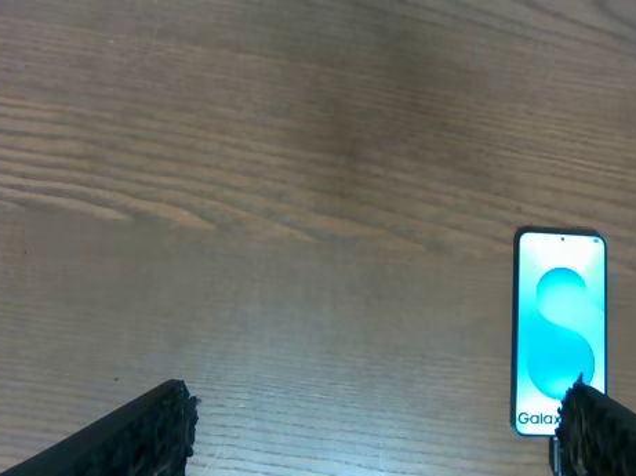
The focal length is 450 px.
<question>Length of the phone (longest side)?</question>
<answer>0.151 metres.</answer>
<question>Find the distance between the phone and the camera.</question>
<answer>0.353 metres.</answer>
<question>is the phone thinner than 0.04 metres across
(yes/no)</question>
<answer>No.</answer>
